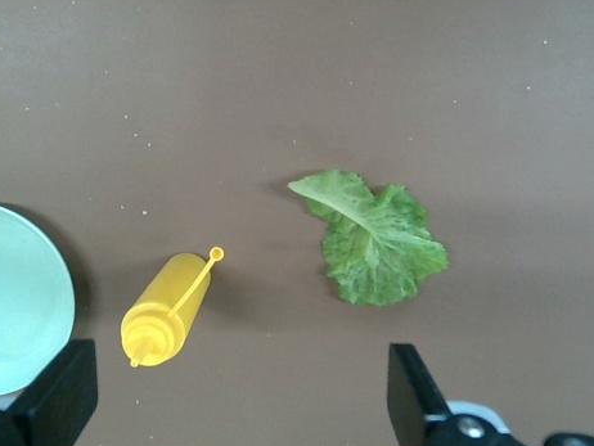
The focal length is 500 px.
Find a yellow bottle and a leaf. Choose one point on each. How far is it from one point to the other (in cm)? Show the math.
Yellow bottle: at (157, 324), depth ≈ 35.3 cm
Leaf: at (381, 251), depth ≈ 47.9 cm
Gap across the image ≈ 18.7 cm
Depth gap = 47.9 - 35.3 = 12.6 cm
Total distance = √(gap across the image² + depth gap²) = √(18.7² + 12.6²) = 22.5 cm
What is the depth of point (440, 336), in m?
0.509
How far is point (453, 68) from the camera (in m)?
0.478
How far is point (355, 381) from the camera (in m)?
0.515
